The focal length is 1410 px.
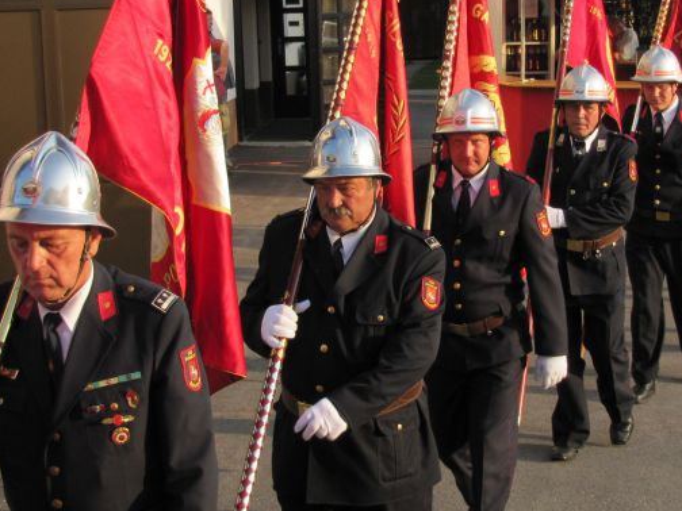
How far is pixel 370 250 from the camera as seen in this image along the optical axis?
4.54 metres

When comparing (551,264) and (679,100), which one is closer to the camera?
(551,264)

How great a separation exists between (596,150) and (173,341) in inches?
174

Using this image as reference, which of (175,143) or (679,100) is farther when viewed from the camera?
(679,100)

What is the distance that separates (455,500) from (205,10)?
108 inches

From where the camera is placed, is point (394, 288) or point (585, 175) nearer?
point (394, 288)

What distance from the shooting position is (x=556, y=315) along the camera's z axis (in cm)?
579

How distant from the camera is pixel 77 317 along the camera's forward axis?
3.37m

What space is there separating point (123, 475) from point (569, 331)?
447 cm

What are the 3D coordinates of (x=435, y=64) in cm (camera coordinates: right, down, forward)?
(247, -503, 3699)

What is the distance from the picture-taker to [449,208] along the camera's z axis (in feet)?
19.3

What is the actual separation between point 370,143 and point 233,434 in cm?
356

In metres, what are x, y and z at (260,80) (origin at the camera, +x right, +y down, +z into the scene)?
(-1.32, -2.87, 23.12)

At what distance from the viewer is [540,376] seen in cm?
579

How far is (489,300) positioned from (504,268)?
15cm

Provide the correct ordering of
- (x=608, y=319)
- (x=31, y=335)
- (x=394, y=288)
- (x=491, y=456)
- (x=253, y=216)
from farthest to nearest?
(x=253, y=216) > (x=608, y=319) > (x=491, y=456) > (x=394, y=288) > (x=31, y=335)

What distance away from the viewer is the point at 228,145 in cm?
2007

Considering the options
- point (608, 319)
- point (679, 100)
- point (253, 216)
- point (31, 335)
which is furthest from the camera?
point (253, 216)

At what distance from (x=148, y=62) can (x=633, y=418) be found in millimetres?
4217

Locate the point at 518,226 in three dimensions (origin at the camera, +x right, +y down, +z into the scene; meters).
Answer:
(0.73, -0.12, 5.73)

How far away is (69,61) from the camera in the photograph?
864cm

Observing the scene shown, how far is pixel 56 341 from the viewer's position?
11.1 feet

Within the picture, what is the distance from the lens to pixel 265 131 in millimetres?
22567
